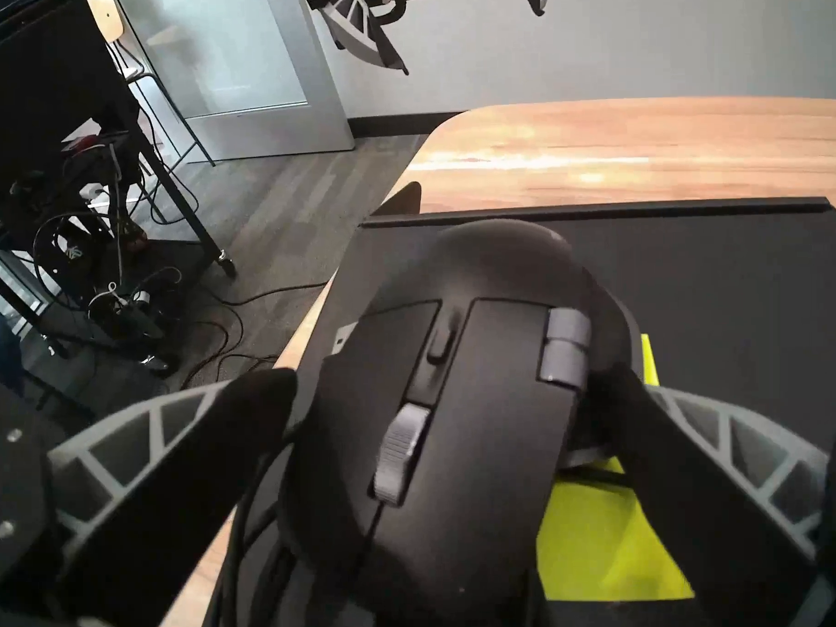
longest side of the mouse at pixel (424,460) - 0.09 m
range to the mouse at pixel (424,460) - 0.08 m
